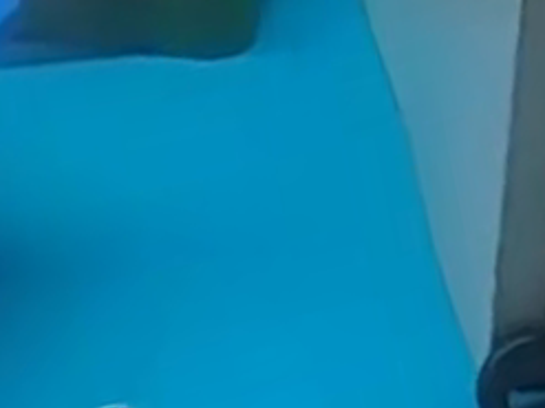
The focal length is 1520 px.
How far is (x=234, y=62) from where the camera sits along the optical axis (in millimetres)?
683

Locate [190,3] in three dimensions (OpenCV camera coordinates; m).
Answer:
(-0.035, -0.087, 0.670)

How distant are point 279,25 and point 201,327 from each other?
0.16m

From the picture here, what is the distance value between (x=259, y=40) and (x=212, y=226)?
0.09 m

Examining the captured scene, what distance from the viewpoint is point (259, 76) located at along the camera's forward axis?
68.6 cm

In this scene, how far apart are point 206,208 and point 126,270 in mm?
48

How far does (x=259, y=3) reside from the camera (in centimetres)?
69.7

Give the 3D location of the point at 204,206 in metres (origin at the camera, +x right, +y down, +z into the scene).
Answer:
(-0.029, 0.001, 0.654)

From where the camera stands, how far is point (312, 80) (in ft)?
2.28

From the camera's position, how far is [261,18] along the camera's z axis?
0.70m

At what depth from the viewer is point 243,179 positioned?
668 millimetres

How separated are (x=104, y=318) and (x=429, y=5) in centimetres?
18.0

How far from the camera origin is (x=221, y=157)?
2.191ft

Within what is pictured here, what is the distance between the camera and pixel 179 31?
0.67 metres

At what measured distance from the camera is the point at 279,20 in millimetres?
703

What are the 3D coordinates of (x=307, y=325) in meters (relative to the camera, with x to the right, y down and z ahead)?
(0.014, 0.049, 0.612)
